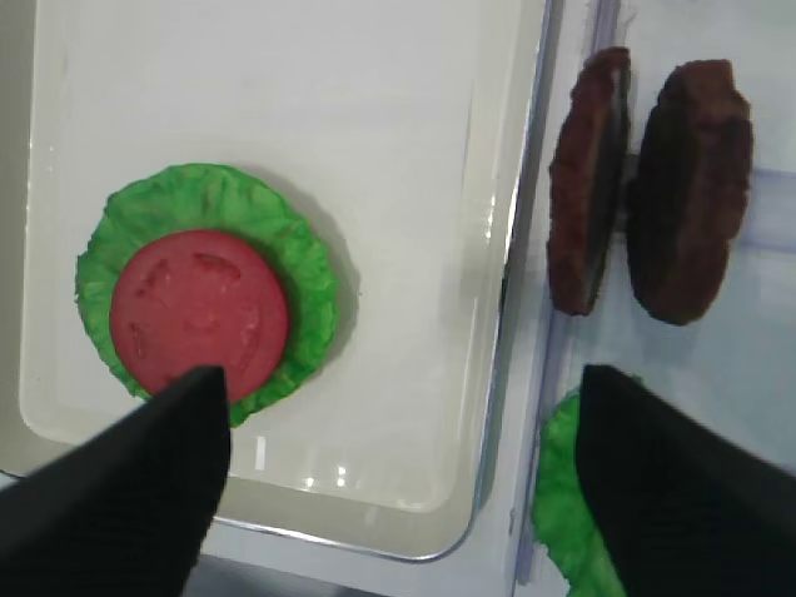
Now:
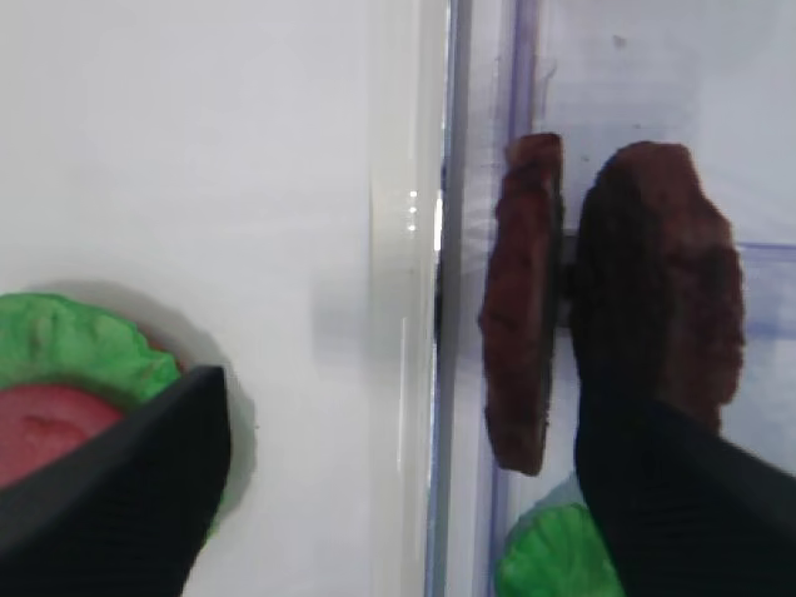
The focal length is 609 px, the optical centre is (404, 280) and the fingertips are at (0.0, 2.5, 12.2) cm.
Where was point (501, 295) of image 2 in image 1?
[568, 146]
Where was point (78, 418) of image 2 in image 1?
[233, 259]
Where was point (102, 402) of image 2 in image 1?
[251, 250]
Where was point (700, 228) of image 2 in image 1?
[725, 102]
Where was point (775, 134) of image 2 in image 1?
out of view
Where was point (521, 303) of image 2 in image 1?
[583, 150]
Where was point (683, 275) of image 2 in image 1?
[708, 137]
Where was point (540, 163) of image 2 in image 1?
[610, 61]
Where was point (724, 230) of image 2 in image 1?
[744, 108]
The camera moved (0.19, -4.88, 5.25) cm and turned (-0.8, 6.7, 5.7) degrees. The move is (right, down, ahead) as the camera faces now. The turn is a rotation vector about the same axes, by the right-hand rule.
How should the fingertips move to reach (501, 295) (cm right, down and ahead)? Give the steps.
Same point in image 1: (568, 146)
Lens distortion: small
Corrected for the turn = (568, 146) rotated by (0.8, -6.7, -5.7) degrees = (480, 128)
Disparity in y = 128 − 295 = -167 px
Pixels from centre = 128 − 280 = -152 px
Depth = (focal length × move down − pixels from centre × move ahead) ÷ disparity = (609 × (-4.88) − (-152) × 5.25) ÷ (-167) = (-2971.92 − (-798)) ÷ (-167) = -2173.92 ÷ (-167) = 13.0 cm
Right of the camera = (x − centre x) × depth ÷ focal length = (501 − 404) × 13.0 ÷ 609 = 2.1 cm
Down from the camera = (y − centre y) × depth ÷ focal length = (295 − 280) × 13.0 ÷ 609 = 0.3 cm
Offset = (right, down, depth) − fingertips = (2.1, 0.3, 13.0) − (0.0, 2.5, 12.2) = (2.1, -2.2, 0.8) cm
Between the fingers? maybe
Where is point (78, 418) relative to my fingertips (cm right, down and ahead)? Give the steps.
Same point in image 1: (233, 259)
Lens distortion: small
Corrected for the turn = (233, 259) rotated by (0.8, -6.7, -5.7) degrees = (151, 271)
Disparity in y = 271 − 418 = -147 px
Pixels from centre = 271 − 280 = -9 px
Depth = (focal length × move down − pixels from centre × move ahead) ÷ disparity = (609 × (-4.88) − (-9) × 5.25) ÷ (-147) = (-2971.92 − (-47.25)) ÷ (-147) = -2924.67 ÷ (-147) = 19.9 cm
Right of the camera ≈ -10.5 cm
Down from the camera ≈ 4.5 cm
Offset = (right, down, depth) − fingertips = (-10.5, 4.5, 19.9) − (0.0, 2.5, 12.2) = (-10.5, 2.0, 7.7) cm
Between the fingers? no
